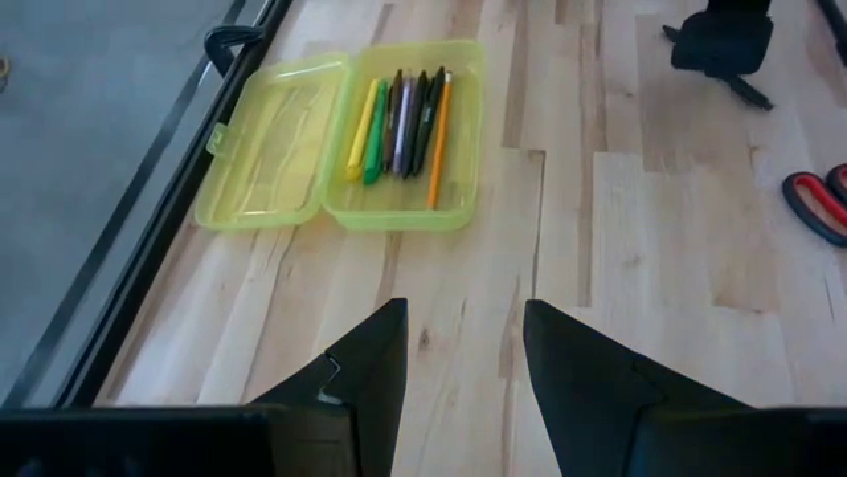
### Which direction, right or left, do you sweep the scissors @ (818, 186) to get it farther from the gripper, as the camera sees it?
right

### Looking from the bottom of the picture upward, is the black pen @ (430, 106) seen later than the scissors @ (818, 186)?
yes

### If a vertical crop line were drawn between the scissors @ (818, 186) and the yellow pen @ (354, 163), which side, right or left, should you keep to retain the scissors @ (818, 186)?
right

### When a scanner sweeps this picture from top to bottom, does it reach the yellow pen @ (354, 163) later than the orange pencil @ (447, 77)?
yes

